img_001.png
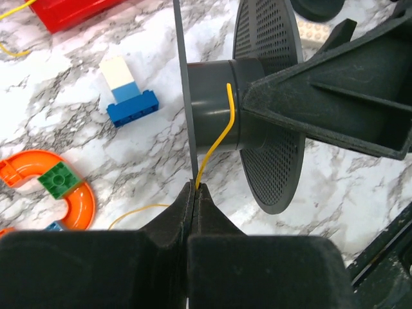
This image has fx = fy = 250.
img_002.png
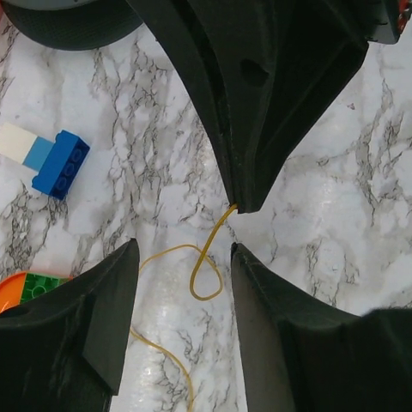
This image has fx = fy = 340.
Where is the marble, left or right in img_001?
Left
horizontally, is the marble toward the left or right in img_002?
Right
